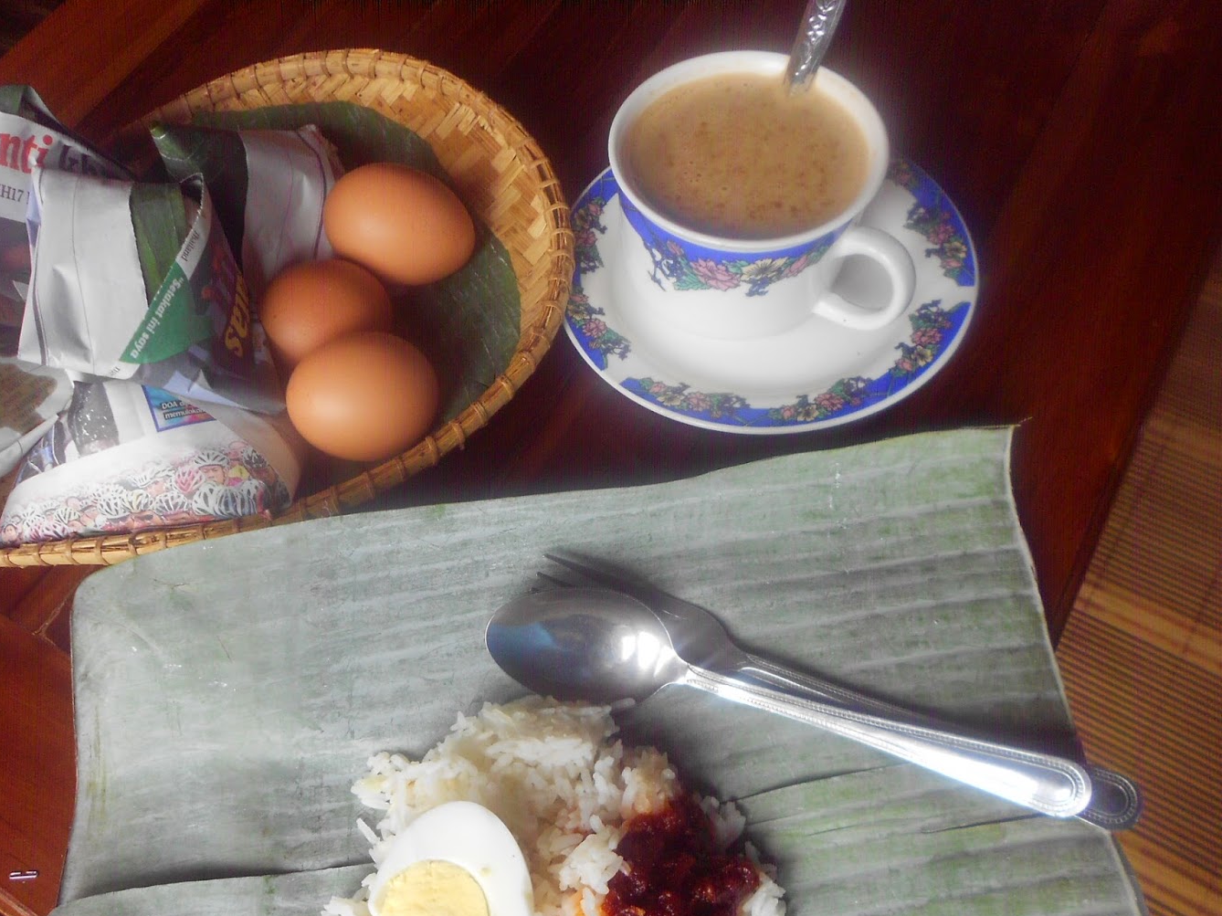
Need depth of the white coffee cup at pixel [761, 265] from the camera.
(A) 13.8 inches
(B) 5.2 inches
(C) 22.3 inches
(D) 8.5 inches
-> (A)
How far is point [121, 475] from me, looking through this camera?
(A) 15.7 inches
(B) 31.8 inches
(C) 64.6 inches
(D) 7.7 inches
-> (A)
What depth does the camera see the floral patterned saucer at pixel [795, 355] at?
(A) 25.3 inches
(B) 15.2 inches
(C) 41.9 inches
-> (B)
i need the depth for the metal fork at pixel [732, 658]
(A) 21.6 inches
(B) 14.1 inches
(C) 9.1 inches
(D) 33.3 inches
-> (B)
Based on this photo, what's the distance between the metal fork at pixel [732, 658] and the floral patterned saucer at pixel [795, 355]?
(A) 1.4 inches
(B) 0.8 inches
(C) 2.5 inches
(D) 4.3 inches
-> (D)
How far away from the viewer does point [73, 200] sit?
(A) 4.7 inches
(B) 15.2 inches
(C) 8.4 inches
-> (B)
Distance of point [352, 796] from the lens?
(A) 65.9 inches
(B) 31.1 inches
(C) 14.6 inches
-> (C)
